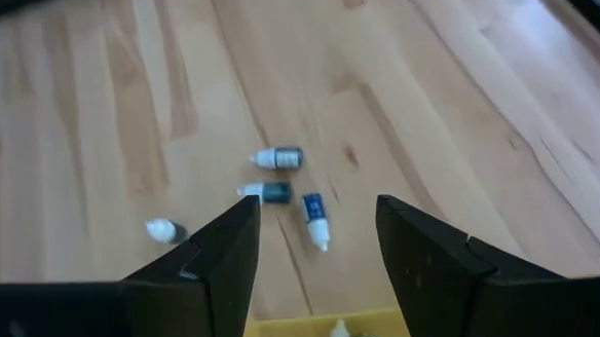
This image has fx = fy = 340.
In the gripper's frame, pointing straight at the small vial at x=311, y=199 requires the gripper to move down.
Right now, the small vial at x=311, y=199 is 17.5 cm from the gripper tips.
